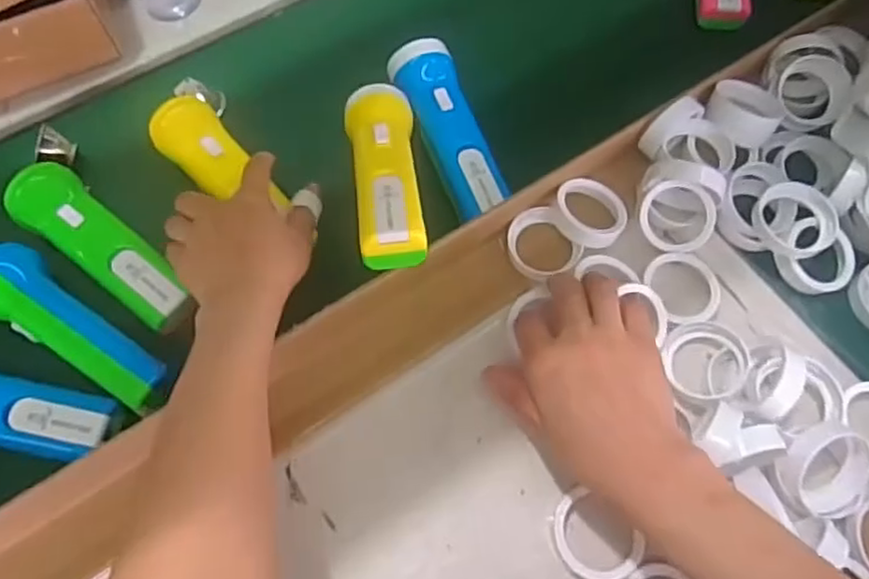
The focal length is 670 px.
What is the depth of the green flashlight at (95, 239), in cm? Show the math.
Opposite edges: (15, 173), (186, 306)
Actual size ~ 15.6 cm
Size in the image = sqrt((186 - 15)**2 + (306 - 173)**2) = 217 px
Distance from the camera = focal length * actual size / size in the image = 670 * 15.6 / 217 = 48.2 cm
